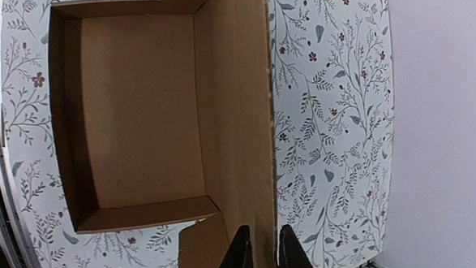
> Is the fingertip distance to the box located at [160, 91] shorter than 40 centimeters?
A: Yes
B: No
A
